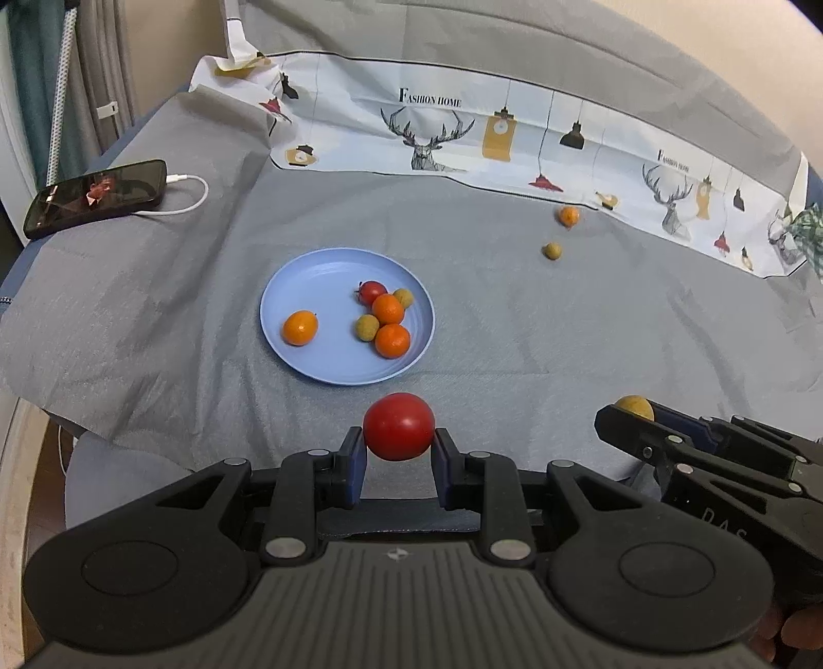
Suppose a radar at the camera lens pinged once. Would the echo off the red tomato located at column 398, row 426 arrive after the echo off the phone located at column 118, row 191?
no
Which way do you tap the phone located at column 118, row 191, left or right in this view, to close the gap between it and the orange located at column 392, row 340?
right
Which way should the phone located at column 118, row 191 slide to reach the farther side edge of the photo, left or right?
right
Placing ten identical items end to end, which would make the longer row: ten of the blue plate located at column 318, row 282 or the orange located at column 392, row 340?
the blue plate
Set down on a tray, which would leave more free space on it, the orange located at column 392, row 340 or the blue plate located at column 318, row 282?
the orange
